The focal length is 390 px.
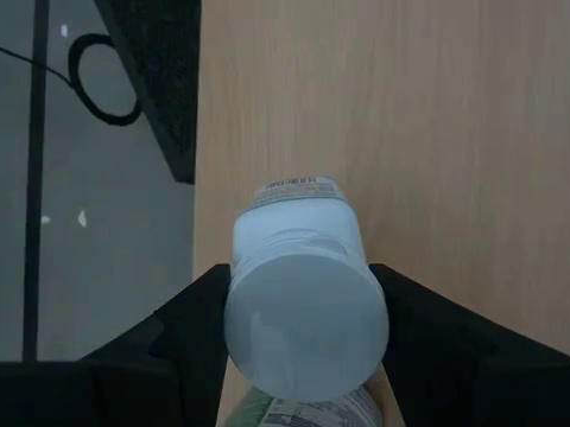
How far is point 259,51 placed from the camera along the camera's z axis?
197mm

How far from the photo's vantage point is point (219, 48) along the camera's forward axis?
0.662ft

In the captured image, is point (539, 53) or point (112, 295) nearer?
point (539, 53)

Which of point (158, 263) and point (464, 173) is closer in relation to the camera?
point (464, 173)

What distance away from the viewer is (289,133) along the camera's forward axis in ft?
0.631

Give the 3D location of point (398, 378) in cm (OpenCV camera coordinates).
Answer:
(2.5, 3.7, 8.7)

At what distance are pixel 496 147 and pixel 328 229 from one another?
4.35 inches

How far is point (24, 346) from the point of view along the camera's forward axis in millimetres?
1494

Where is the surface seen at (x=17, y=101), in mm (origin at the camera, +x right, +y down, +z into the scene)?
(-1114, -467, 1534)

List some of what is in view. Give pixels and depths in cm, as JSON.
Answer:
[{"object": "small white Melatonin bottle", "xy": [305, 314], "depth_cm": 8.3}]

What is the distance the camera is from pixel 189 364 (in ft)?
0.215

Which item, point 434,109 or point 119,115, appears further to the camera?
point 119,115

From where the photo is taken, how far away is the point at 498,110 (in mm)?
171

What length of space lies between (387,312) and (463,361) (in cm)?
2.4

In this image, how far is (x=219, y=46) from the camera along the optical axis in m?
0.202

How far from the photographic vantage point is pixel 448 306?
0.258 feet

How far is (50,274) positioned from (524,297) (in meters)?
1.683

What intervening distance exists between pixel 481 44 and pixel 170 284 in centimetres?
130.7
